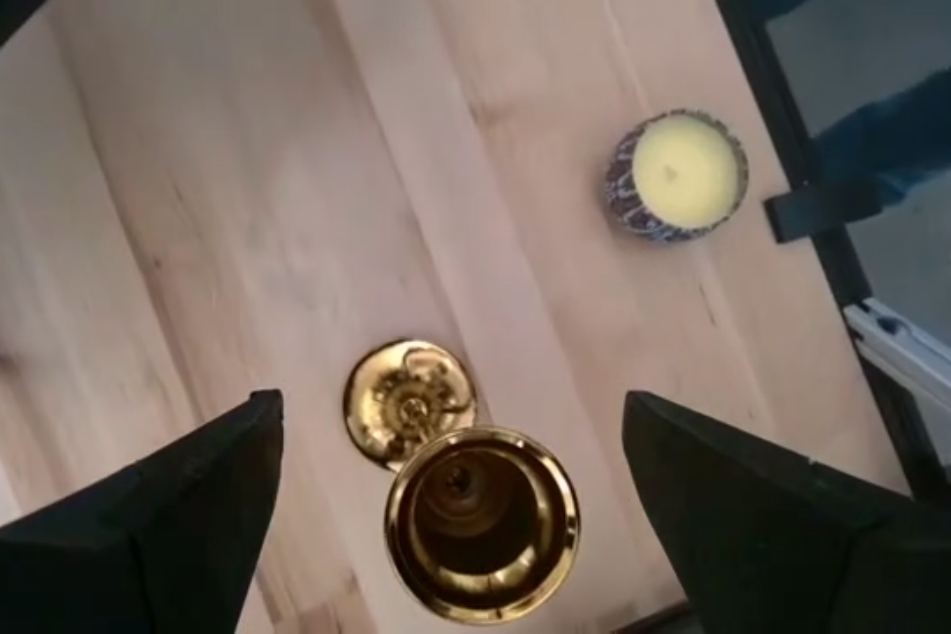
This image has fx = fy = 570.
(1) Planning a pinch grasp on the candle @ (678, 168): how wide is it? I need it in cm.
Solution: My estimate is 6.5 cm.
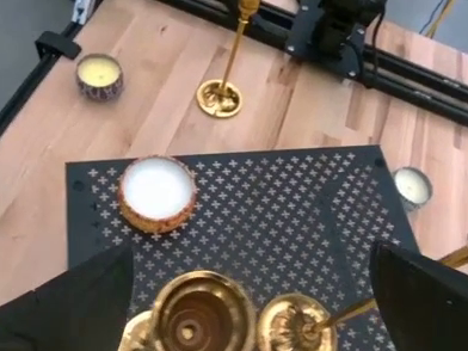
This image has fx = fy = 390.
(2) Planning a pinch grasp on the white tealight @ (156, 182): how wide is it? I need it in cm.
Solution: My estimate is 5.4 cm.
